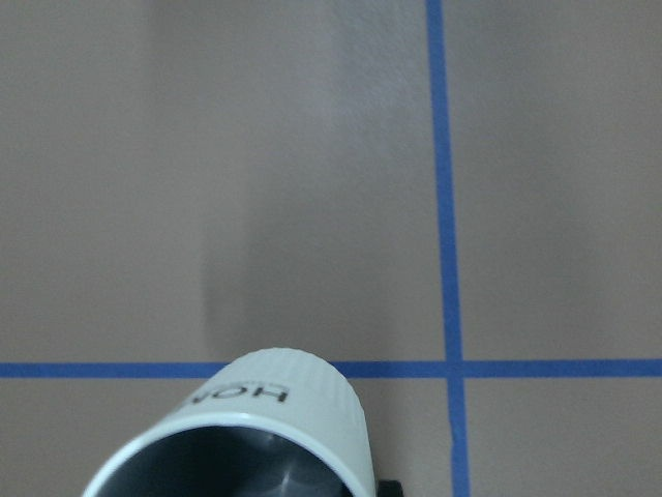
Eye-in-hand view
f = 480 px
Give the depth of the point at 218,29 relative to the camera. Maybe 12.8 in.
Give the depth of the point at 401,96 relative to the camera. Maybe 12.0 in.
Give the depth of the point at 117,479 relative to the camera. Maybe 4.9 in.
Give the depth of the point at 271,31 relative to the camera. Maybe 12.6 in.
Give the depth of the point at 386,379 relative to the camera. Maybe 11.5 in.
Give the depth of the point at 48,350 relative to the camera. Maybe 12.8 in.
